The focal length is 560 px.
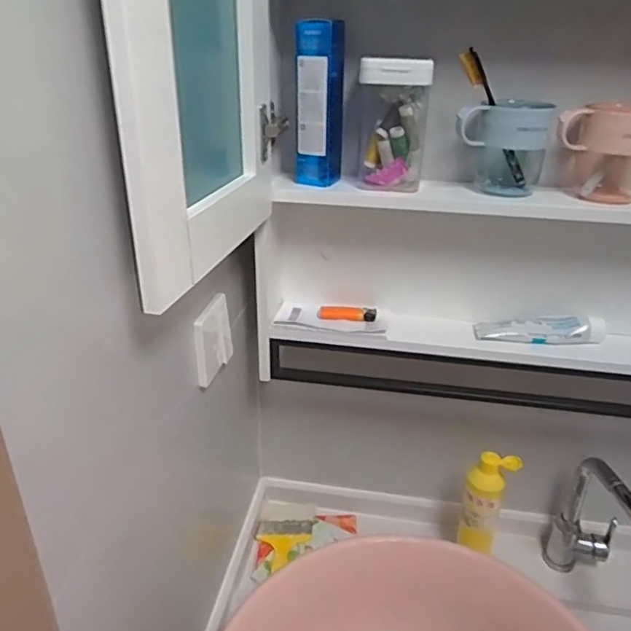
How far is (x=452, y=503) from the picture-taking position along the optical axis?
0.947 m

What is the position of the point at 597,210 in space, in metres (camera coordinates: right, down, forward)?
(0.310, -0.115, 0.612)

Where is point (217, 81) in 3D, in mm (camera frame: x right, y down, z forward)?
(-102, -244, 581)

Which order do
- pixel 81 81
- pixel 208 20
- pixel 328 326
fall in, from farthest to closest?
pixel 328 326 → pixel 208 20 → pixel 81 81

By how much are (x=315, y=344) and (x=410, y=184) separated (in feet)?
0.813

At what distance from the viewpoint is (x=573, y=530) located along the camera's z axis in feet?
2.838

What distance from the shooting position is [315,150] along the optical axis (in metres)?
0.680

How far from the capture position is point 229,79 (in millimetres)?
577

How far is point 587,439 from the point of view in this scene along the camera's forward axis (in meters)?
0.848

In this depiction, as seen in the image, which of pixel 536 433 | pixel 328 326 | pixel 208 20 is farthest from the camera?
pixel 536 433

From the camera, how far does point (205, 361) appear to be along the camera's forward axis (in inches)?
24.99

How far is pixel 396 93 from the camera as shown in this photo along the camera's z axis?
0.629 meters

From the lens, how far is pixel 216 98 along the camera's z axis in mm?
589

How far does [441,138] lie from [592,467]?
50.4cm

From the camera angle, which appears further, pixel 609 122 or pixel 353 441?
pixel 353 441

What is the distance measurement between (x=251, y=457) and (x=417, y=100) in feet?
2.091

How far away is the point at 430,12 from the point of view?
73.3cm

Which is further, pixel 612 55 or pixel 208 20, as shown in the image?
pixel 612 55

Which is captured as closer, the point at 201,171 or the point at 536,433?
the point at 201,171

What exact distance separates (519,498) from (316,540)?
348 mm

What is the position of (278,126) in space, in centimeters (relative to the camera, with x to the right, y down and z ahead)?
(-4.3, -22.1, 65.1)

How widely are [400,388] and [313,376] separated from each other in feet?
0.418

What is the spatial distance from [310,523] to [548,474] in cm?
40.1
